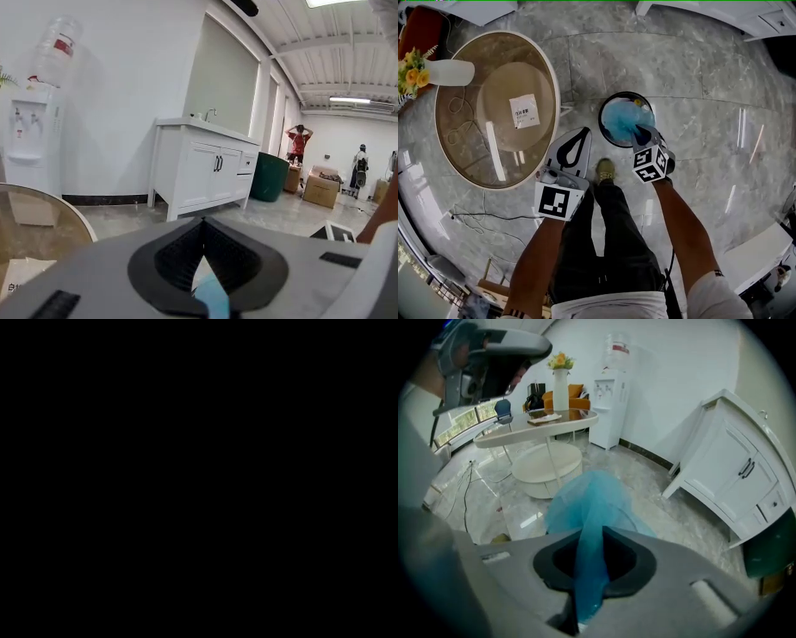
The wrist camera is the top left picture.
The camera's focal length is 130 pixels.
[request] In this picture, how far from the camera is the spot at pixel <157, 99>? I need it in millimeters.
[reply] 1066 mm.
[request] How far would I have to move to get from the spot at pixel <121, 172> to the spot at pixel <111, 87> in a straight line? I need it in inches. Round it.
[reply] 28 in.
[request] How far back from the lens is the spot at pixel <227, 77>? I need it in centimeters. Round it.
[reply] 163 cm.
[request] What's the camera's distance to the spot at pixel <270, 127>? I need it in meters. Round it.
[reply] 2.76 m.
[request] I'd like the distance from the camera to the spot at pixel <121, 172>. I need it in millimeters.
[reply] 1022 mm.
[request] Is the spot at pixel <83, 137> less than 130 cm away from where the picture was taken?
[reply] Yes.
